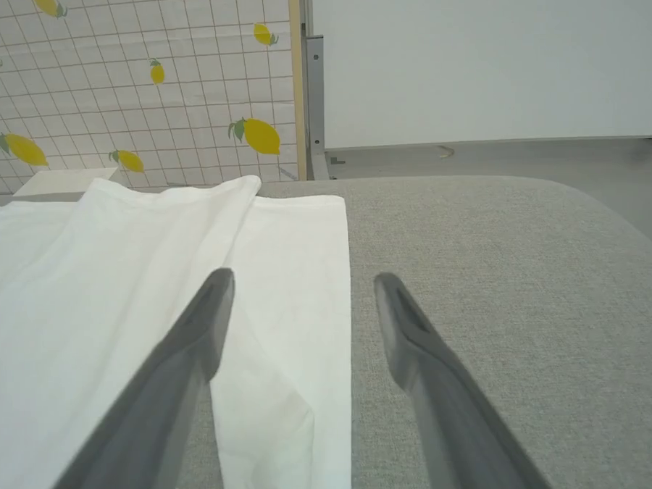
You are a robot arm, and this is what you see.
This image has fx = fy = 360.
The extra depth of pixel (291, 158) over pixel (579, 466) is 27.7 inches.
The 3D distance between pixel (567, 450) and pixel (634, 111) comes to 48.6 inches.
Of pixel (91, 55) and pixel (567, 450), the shallower in depth is pixel (567, 450).
The camera depth at pixel (328, 459) is 6.6 inches.
The distance from the camera to pixel (161, 253) comes out to 11.0 inches.
Seen from the camera, pixel (634, 111) lies at a depth of 41.2 inches.
